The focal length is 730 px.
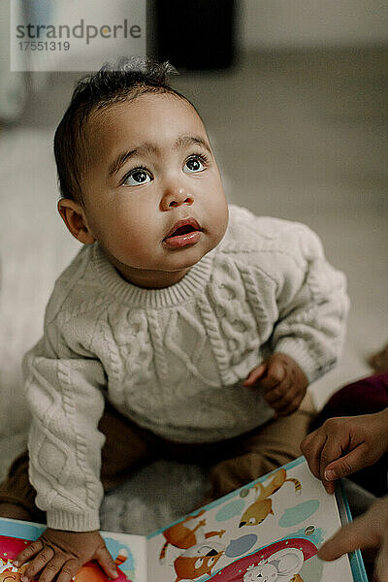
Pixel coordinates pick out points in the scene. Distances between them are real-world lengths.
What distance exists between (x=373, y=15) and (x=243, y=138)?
0.29 m

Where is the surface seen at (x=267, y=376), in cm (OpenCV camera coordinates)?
(6, 7, 61)

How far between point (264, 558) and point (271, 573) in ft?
0.06

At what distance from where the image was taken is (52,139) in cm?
57

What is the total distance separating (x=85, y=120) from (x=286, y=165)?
61 centimetres

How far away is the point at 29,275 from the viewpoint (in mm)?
878

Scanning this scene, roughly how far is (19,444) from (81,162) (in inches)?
12.6

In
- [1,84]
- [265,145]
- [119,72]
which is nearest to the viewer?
[119,72]

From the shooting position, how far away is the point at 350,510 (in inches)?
17.7

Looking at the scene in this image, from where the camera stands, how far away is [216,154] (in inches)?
42.4

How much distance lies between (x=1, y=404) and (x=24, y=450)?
80 mm

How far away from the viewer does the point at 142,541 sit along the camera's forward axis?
571 mm

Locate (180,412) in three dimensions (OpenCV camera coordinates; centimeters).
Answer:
(-1, 10, 63)

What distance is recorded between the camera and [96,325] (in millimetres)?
573

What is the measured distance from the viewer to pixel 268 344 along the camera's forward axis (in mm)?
641

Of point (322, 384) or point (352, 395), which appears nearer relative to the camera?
point (352, 395)

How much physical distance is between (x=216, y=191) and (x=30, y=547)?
0.97 feet

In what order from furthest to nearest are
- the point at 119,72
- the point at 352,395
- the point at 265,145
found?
the point at 265,145 > the point at 352,395 > the point at 119,72

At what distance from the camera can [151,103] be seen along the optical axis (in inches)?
19.2

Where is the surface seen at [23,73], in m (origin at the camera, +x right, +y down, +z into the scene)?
(-0.16, -0.20, 0.67)

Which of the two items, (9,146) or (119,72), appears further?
(9,146)

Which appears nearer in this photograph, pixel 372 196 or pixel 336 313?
pixel 336 313

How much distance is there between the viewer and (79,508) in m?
0.56
